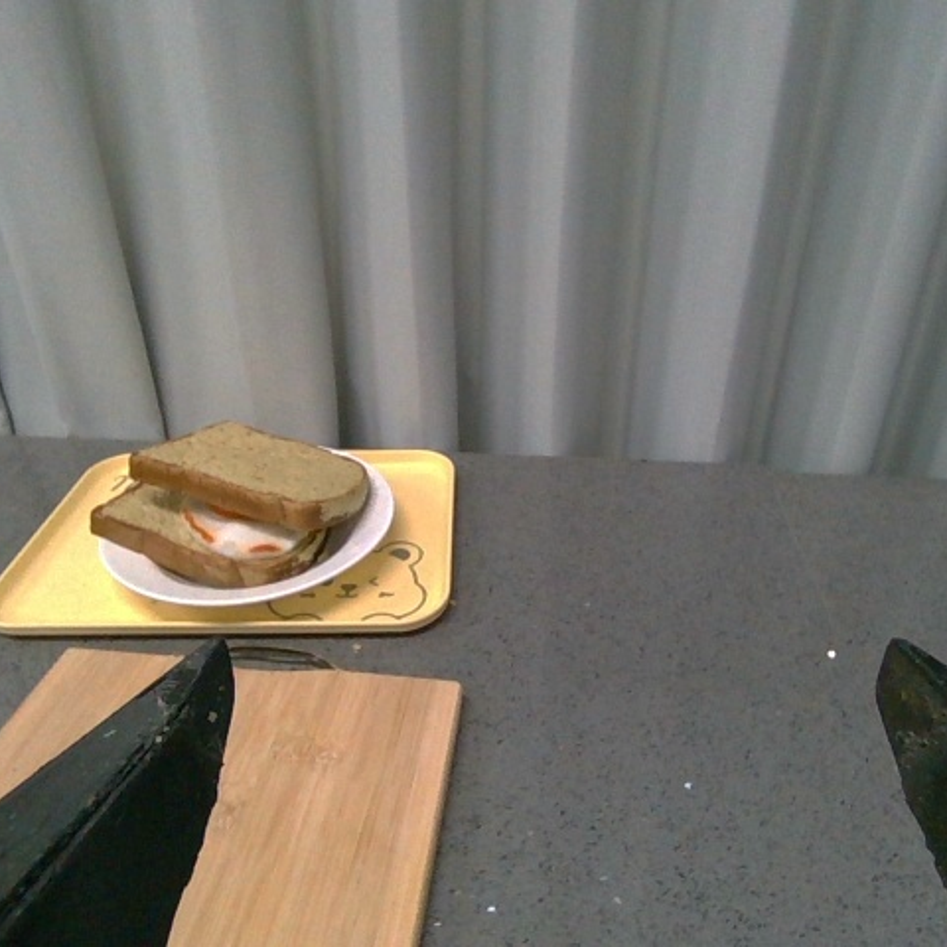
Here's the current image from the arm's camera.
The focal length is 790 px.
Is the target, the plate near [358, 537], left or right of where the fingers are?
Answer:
left
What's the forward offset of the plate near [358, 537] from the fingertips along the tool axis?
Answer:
about 369 mm
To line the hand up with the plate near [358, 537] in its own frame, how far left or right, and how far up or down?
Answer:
left: 89 mm, then down: 231 mm
